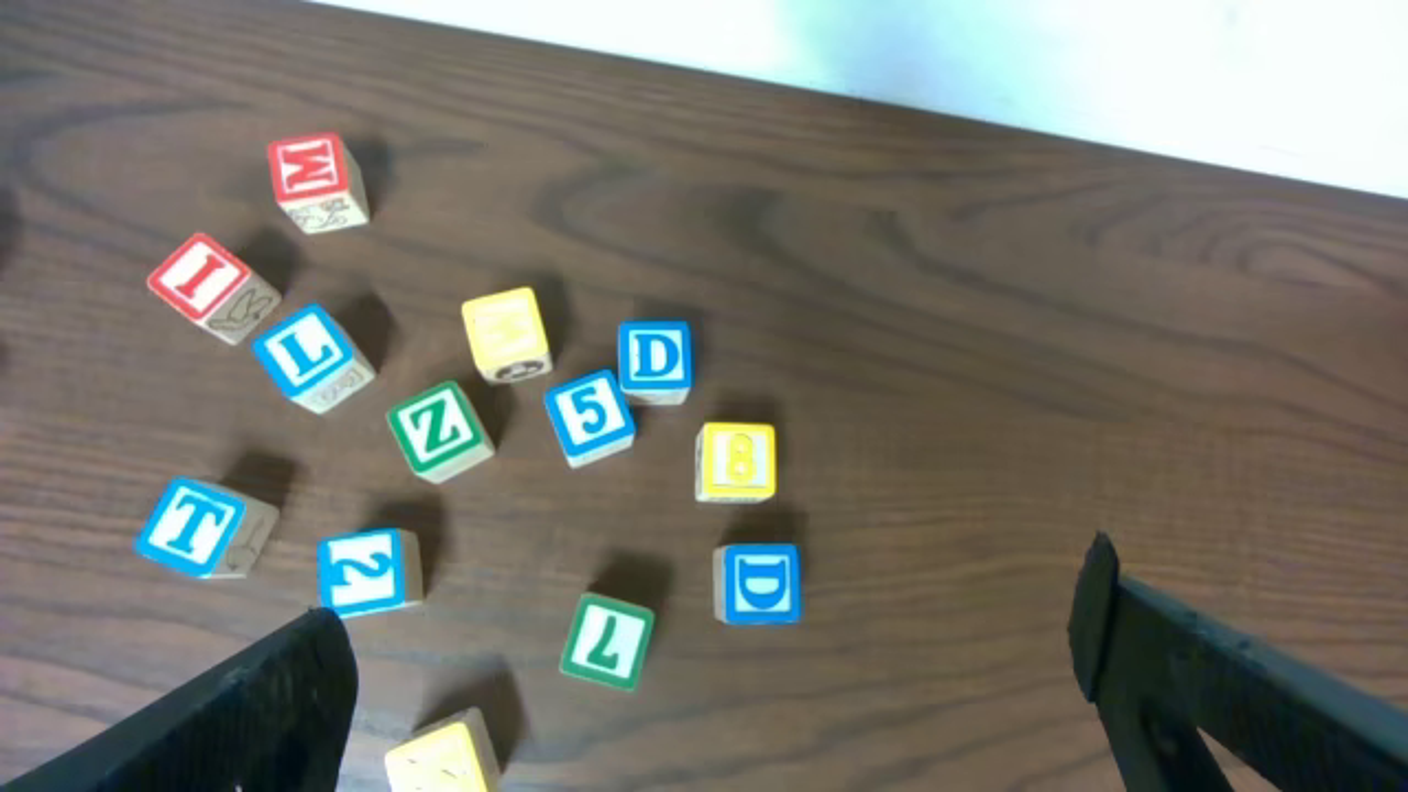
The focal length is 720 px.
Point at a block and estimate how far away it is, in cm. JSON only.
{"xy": [207, 284], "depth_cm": 28.8}
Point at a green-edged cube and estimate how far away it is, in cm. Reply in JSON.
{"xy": [603, 656], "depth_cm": 27.4}
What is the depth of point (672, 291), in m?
0.347
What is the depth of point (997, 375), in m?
0.360
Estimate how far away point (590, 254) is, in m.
0.346
